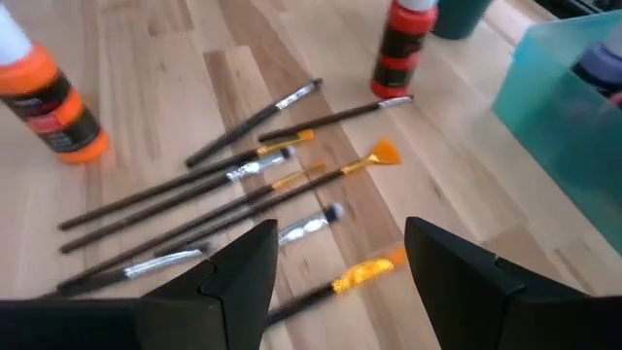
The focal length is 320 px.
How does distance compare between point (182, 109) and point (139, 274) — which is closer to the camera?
point (139, 274)

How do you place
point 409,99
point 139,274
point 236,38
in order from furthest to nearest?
point 236,38
point 409,99
point 139,274

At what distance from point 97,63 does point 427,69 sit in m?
0.302

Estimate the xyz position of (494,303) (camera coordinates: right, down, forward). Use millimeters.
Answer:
(35, 25, 61)

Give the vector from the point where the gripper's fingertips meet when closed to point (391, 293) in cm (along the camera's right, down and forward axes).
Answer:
(3.2, 5.0, 7.2)

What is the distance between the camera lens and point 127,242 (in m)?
0.189

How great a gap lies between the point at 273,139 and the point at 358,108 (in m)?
0.075

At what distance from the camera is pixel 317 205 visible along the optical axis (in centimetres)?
21.1

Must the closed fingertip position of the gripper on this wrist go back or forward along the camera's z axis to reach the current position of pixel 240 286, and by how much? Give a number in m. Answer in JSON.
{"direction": "back", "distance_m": 0.042}

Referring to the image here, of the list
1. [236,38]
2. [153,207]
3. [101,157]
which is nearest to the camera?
[153,207]

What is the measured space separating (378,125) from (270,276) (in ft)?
0.619

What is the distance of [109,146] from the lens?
0.227 m

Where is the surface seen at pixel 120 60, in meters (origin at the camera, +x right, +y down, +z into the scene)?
(-0.177, -0.103, 0.281)

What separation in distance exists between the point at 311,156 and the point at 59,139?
0.534 ft

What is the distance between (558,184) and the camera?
23.2cm

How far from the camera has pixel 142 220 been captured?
0.648ft

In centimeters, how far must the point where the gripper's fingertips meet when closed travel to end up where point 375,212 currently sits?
10.6

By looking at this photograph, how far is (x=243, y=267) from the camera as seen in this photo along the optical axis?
69 millimetres

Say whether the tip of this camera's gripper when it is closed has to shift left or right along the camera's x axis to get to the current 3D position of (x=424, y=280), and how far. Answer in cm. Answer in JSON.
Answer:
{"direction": "right", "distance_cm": 2.0}

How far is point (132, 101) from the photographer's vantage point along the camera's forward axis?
0.833ft

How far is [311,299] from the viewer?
17.4cm

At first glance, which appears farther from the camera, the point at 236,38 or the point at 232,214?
the point at 236,38

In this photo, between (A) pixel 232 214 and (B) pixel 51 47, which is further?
(B) pixel 51 47

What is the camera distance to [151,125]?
0.241 meters

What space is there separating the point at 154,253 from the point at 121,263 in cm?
1.8

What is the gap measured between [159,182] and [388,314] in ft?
0.552

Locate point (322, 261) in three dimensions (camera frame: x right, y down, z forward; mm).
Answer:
(3, 52, 190)
